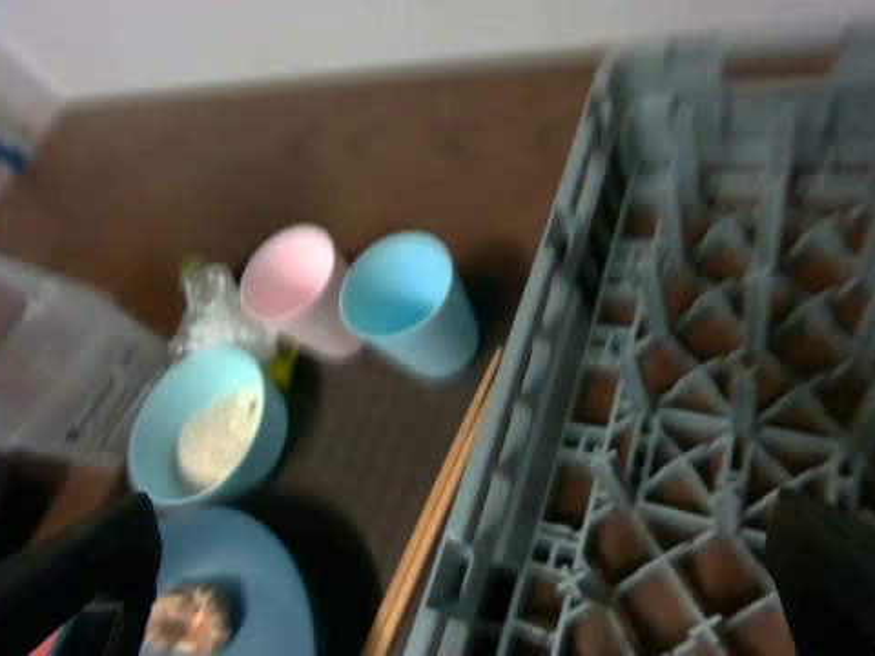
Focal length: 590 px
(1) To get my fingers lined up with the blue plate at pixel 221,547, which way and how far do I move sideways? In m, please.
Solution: 0.168 m left.
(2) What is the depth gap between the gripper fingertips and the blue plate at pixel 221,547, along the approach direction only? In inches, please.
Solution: Approximately 8.9 in.
